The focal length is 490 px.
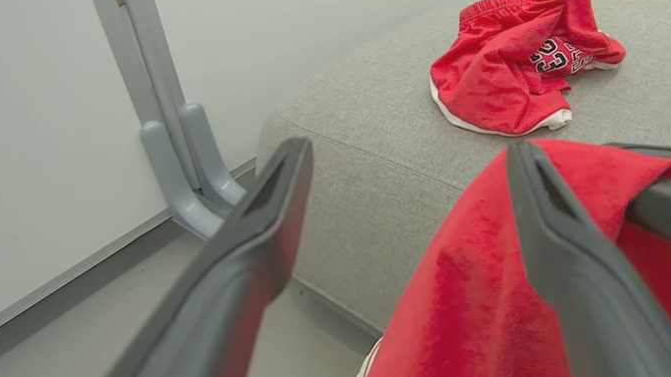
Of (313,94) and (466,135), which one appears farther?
(313,94)

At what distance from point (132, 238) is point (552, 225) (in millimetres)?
845

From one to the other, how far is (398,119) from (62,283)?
1.924 ft

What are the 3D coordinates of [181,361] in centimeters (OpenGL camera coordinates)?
(-1.8, -2.1, -6.5)

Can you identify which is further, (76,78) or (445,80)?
(76,78)

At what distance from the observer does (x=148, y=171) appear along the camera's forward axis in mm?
818

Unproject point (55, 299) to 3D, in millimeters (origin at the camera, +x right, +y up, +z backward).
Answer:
(-435, -172, -840)

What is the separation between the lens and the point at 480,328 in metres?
0.150

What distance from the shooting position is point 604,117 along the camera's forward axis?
1.387ft

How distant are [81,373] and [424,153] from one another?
0.575m

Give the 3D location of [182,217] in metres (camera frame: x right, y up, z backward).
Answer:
(-0.246, -0.046, -0.845)

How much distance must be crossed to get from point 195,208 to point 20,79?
0.312 metres

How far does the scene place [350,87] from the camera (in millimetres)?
551

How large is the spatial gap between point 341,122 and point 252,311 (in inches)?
17.65

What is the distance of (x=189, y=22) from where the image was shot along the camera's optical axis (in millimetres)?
766

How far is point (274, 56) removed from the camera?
90.6 cm

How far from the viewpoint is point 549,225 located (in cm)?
7.9

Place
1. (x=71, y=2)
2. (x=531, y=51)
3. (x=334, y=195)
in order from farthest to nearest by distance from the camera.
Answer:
(x=71, y=2) → (x=334, y=195) → (x=531, y=51)

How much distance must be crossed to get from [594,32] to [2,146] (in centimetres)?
71.1

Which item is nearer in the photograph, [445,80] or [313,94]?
[445,80]

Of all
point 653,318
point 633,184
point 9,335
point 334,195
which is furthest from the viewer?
point 9,335

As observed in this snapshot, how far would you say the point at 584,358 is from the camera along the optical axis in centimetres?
6.9

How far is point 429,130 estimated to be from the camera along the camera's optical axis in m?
0.467
